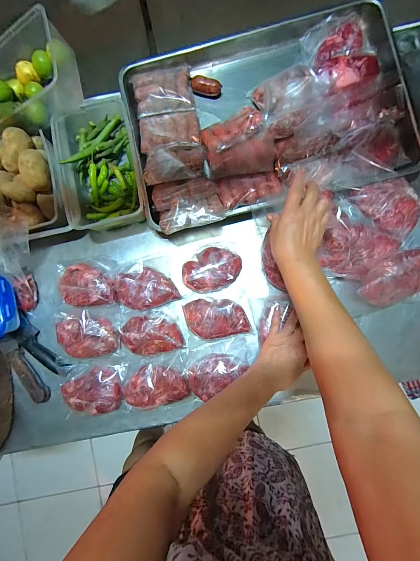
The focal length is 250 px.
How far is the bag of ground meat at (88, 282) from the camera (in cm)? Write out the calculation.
Opposite edges: (58, 285), (114, 285)
Real size ≈ 12.4 cm
Size in the image = 114 - 58 = 56 px
Distance = focal length * real size / size in the image = 250 * 12.4 / 56 = 55.4 cm
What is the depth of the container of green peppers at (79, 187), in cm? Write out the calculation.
Opposite edges: (85, 101), (108, 230)
Real size ≈ 28.8 cm
Size in the image = sqrt((108 - 85)^2 + (230 - 101)^2) = 131 px
Distance = focal length * real size / size in the image = 250 * 28.8 / 131 = 55.0 cm
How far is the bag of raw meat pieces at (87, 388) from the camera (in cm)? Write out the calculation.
Opposite edges: (61, 391), (122, 391)
Real size ≈ 13.1 cm
Size in the image = 122 - 61 = 61 px
Distance = focal length * real size / size in the image = 250 * 13.1 / 61 = 53.7 cm
